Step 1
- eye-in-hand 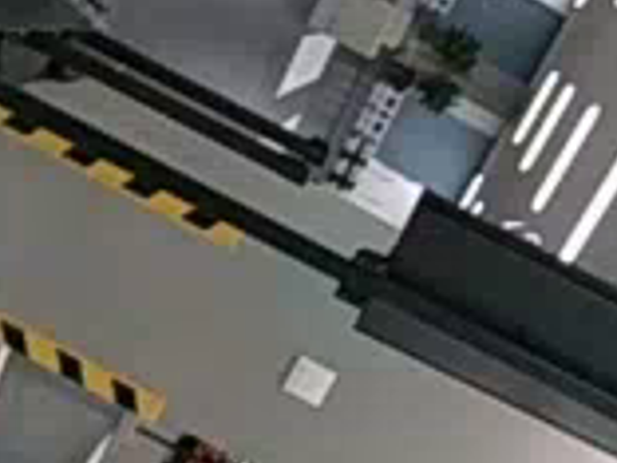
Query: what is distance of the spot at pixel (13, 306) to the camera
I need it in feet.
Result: 8.6
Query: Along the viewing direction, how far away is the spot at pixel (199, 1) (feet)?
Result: 12.5
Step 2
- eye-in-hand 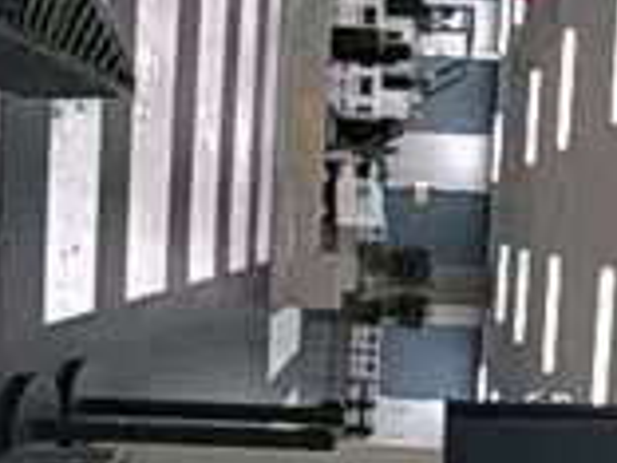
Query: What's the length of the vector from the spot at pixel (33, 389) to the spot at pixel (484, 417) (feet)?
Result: 4.5
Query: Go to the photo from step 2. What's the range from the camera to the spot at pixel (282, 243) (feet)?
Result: 22.6
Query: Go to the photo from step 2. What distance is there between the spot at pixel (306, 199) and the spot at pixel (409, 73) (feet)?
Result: 11.3
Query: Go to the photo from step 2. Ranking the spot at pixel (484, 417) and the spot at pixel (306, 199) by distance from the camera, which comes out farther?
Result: spot at pixel (306, 199)
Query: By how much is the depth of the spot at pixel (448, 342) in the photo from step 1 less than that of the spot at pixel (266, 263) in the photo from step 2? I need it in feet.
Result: 15.5
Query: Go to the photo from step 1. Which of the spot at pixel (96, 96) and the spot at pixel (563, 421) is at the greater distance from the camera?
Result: spot at pixel (96, 96)
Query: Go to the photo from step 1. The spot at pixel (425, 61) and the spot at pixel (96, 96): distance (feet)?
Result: 33.6
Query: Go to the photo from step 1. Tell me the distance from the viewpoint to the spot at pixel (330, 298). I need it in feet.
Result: 8.1
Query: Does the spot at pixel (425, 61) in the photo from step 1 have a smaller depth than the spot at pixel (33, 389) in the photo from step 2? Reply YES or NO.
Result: NO
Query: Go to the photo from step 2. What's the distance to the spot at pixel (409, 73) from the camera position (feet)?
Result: 32.6
